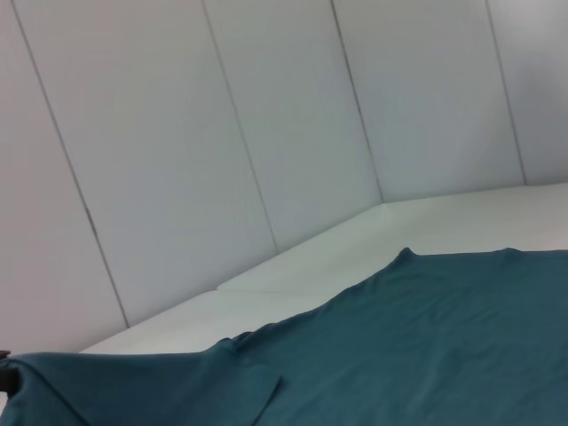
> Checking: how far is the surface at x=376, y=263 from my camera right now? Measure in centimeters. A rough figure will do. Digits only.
93
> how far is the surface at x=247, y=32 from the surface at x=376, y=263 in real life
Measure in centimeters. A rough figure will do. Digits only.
61
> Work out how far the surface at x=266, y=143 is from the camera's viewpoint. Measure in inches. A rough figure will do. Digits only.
48
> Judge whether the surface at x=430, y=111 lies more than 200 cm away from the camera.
no
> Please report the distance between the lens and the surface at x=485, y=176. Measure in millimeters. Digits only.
1231
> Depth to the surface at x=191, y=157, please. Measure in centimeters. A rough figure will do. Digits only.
110
